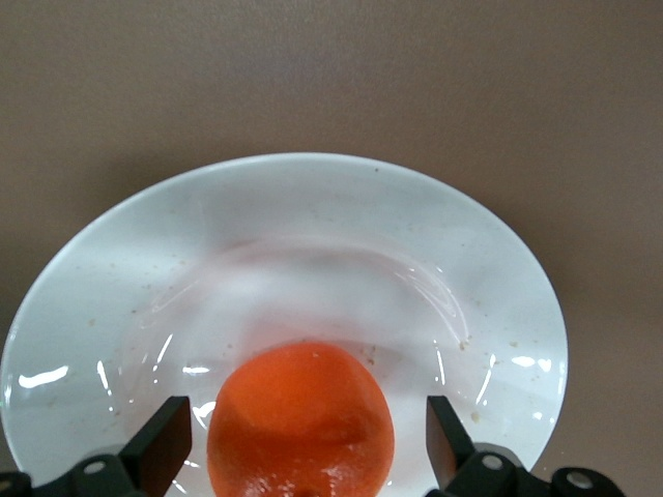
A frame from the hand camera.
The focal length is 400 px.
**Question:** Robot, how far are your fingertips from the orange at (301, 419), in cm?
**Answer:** That's about 2.8 centimetres.

